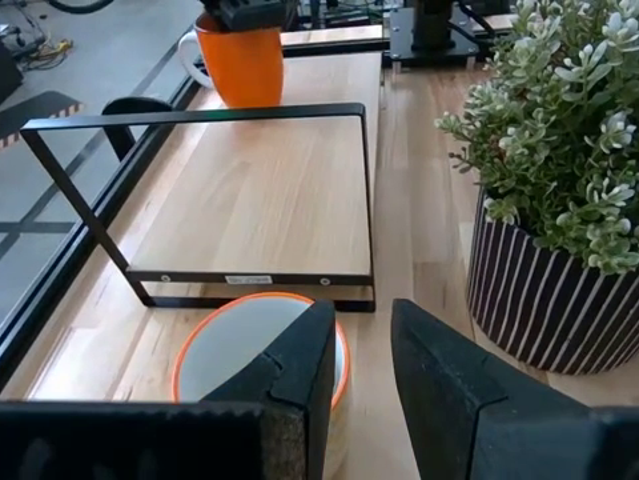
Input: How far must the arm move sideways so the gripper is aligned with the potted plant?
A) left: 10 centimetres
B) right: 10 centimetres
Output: B
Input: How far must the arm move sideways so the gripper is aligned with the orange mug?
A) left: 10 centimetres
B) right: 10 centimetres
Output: A
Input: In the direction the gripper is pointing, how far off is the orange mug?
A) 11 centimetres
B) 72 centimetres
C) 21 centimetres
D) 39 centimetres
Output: D
